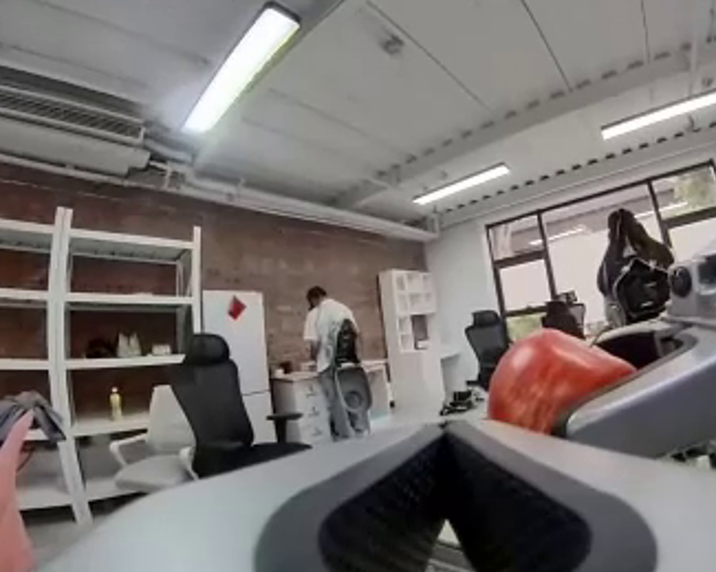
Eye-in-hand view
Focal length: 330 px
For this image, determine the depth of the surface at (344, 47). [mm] I'd estimate 1605 mm.
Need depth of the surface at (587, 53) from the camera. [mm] Estimated at 1501 mm.
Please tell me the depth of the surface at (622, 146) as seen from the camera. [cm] That's 263.6 cm.
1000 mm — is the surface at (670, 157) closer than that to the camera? no
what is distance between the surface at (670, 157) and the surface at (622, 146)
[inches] 24.7 in
